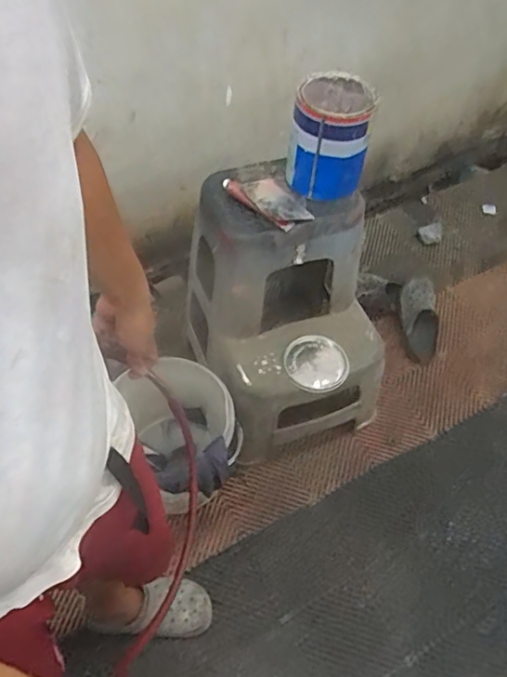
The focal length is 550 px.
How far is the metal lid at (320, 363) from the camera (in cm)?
130.6
